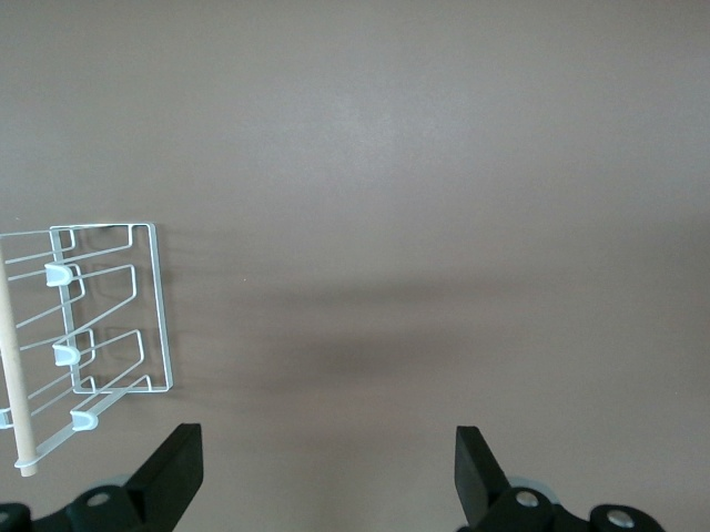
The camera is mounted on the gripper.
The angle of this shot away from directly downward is 10°.
